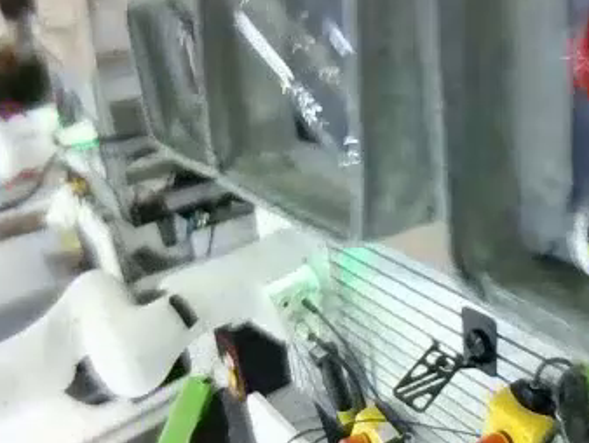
Measure the straight-line distance from the point at (x=467, y=23) to the point at (x=473, y=157). Answer in metres. No need to be exact.
~0.08 m.
distance from camera to the point at (x=410, y=149)? Answer in metres. No need to be exact.
~0.42 m.
How long would a straight line from the point at (x=537, y=213) to the point at (x=410, y=149) be? Answer in metres. No need to be exact.
~0.10 m.
What is the depth value of the point at (x=504, y=201)? Answer in metres. No need to be exact.
~0.40 m.
Tell me the distance from the viewpoint to the point at (x=424, y=333). Answer in metres. No need to be exact.
~0.84 m.
